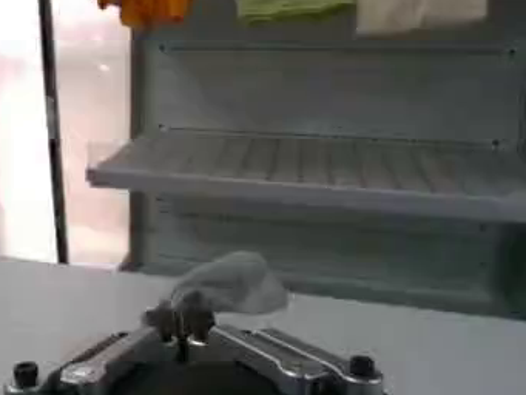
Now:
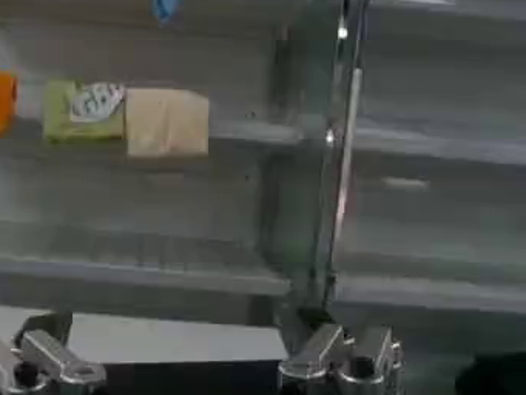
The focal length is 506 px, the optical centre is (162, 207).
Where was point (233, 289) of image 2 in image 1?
[510, 218]
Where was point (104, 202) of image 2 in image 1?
[304, 99]
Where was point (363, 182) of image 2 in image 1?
out of view
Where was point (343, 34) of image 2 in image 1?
out of view
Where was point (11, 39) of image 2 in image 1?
out of view
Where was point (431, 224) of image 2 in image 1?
out of view
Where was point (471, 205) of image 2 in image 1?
out of view
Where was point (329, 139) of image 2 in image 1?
out of view
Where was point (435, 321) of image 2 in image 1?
out of view
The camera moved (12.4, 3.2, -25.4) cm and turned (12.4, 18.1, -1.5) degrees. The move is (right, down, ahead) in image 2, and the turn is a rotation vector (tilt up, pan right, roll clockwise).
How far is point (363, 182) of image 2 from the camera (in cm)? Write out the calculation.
Same point in image 1: out of view, so can't triangulate
Depth by eye ~ 155.5 cm
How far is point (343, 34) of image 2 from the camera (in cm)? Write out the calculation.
Same point in image 1: out of view, so can't triangulate
Depth by eye ~ 105.3 cm
